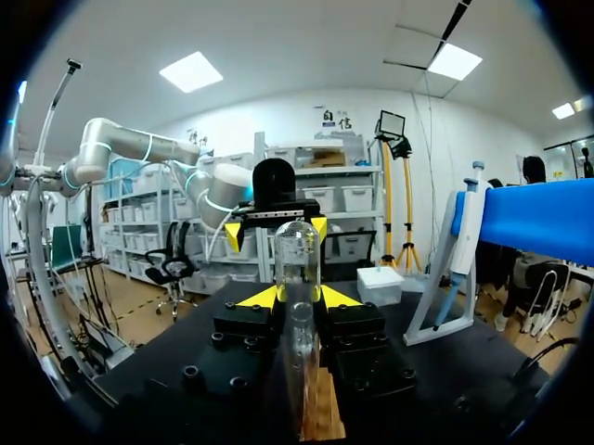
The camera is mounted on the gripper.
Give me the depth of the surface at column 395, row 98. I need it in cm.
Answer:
208.1 cm
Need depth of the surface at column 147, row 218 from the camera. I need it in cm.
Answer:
206.6 cm
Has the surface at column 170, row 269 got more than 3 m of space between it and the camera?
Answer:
No
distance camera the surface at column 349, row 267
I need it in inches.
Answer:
61.5 in
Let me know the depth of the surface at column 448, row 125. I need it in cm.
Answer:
198.4 cm
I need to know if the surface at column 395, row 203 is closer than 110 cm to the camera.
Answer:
No
